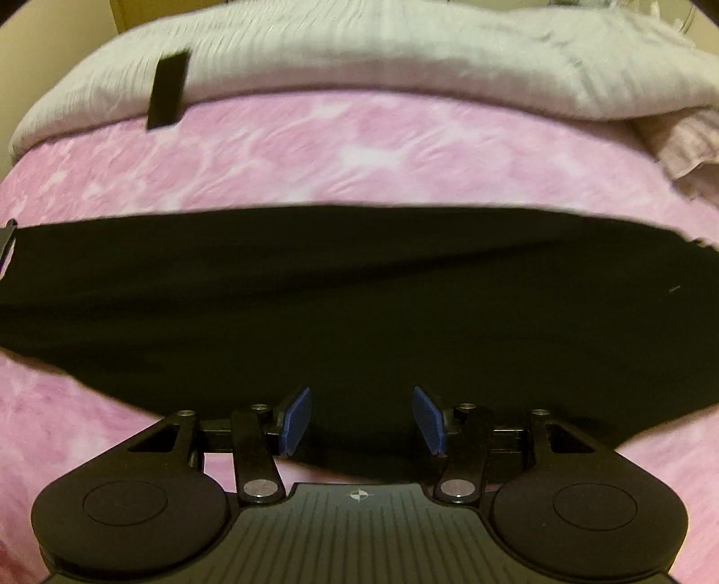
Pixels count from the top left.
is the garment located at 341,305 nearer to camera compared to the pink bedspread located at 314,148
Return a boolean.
true

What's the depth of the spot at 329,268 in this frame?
~248 millimetres

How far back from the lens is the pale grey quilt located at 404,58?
~384 millimetres

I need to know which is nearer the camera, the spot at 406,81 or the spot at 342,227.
the spot at 342,227

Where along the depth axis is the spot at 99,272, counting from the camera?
~253 millimetres

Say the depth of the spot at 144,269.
~254 millimetres

